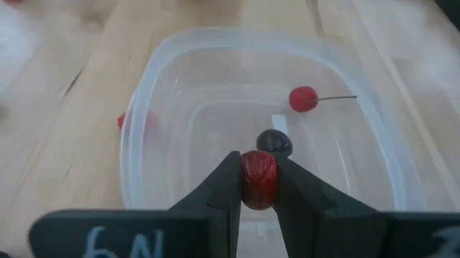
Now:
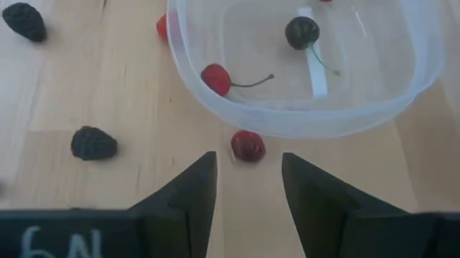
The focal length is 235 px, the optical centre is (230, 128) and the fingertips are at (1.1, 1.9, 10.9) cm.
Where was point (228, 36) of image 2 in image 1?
[194, 138]
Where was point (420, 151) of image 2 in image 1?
out of view
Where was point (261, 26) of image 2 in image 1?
[233, 131]
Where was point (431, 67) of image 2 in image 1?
[409, 196]
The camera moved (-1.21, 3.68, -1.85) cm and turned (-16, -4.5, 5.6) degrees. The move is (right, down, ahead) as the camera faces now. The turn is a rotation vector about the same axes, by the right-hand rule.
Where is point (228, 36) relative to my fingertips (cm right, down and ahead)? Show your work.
Match in image 1: (194, 138)
Lens distortion: small
Without the rotation = (194, 138) rotated by (16, 4.5, -5.6) degrees = (210, 74)
Shift in y = 74 - 36 = 38 px
Pixels from centre = 74 - 128 = -54 px
Depth = (focal length · move down - pixels from centre · move ahead) / shift = (235 · 3.68 - (-54) · (-1.85)) / 38 = (864.8 - 99.9) / 38 = 764.9 / 38 = 20.1 cm
Right of the camera = (x - centre x) · depth / focal length = (228 - 230) · 20.1 / 235 = -0.2 cm
Down from the camera = (y - centre y) · depth / focal length = (36 - 128) · 20.1 / 235 = -7.9 cm
From the fingertips = (right, down, depth) - fingertips = (-0.2, -7.9, 20.1) - (1.1, 1.9, 10.9) = (-1.3, -9.8, 9.2) cm
Between the fingers? no
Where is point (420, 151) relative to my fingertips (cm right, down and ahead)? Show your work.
Match in image 1: out of view, so can't triangulate
Depth ≈ 17.6 cm
Right of the camera ≈ 14.5 cm
Down from the camera ≈ 1.7 cm
From the fingertips = (right, down, depth) - fingertips = (14.5, 1.7, 17.6) - (1.1, 1.9, 10.9) = (13.4, -0.2, 6.7) cm
Between the fingers? no
